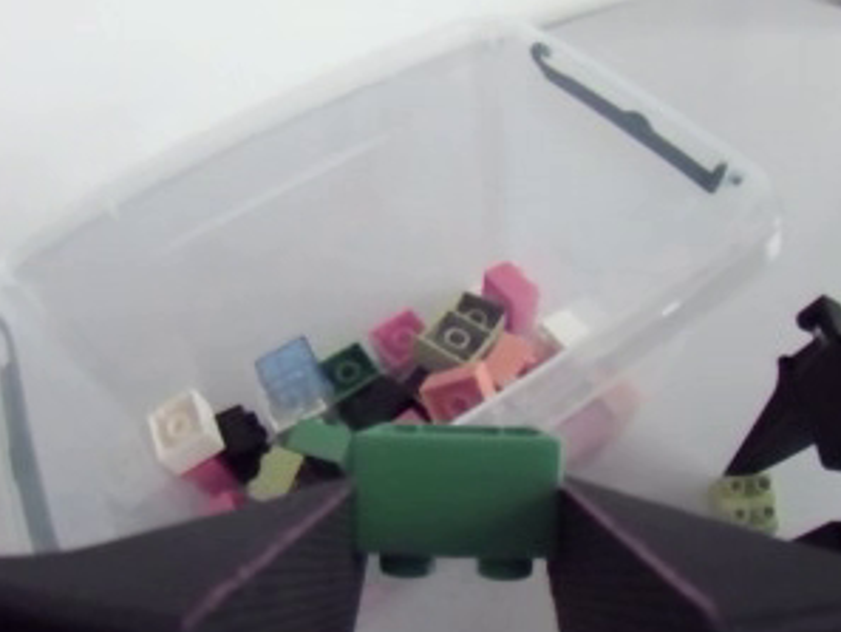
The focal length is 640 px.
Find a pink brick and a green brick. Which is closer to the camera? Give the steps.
Pink brick: pixel (511, 284), depth ≈ 37.7 cm
Green brick: pixel (454, 480), depth ≈ 9.2 cm
Comparison: 9.2 < 37.7
Closer: green brick
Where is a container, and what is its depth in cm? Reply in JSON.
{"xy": [460, 160], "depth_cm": 34.0}
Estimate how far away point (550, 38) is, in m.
0.284
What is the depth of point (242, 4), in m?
0.462
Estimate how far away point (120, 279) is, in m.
0.264
